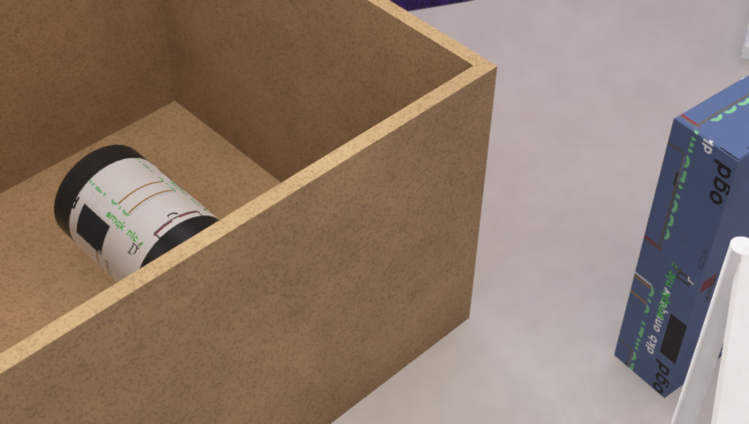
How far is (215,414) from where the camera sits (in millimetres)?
503

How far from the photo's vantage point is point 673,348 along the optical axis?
574mm

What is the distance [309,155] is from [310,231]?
0.187 metres

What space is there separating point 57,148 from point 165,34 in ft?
0.313

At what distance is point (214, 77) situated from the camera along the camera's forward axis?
702 mm

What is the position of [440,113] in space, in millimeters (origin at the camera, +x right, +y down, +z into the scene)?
(28, -42, 503)

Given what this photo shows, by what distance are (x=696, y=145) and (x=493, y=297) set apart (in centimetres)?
17.9

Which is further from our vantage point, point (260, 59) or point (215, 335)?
point (260, 59)

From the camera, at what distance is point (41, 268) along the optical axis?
0.652m

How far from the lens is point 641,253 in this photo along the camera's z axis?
1.842ft

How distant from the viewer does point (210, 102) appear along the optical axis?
0.722 metres

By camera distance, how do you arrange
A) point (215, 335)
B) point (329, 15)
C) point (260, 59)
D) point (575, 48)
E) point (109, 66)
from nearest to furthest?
point (215, 335) → point (329, 15) → point (260, 59) → point (109, 66) → point (575, 48)

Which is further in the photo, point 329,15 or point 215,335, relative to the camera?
point 329,15

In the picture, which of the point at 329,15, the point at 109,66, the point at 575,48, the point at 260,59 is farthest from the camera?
the point at 575,48

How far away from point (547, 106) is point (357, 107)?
0.203m

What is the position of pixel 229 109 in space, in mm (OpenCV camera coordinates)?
(-87, -61, 708)

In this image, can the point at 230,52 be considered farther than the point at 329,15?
Yes

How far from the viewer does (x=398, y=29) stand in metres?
0.543

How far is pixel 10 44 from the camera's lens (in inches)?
25.27

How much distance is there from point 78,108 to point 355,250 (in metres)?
0.265

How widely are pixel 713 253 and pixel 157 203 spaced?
0.275 meters

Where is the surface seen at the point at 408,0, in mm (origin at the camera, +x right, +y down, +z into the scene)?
(35, -220, 1222)

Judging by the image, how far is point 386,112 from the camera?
1.917 feet
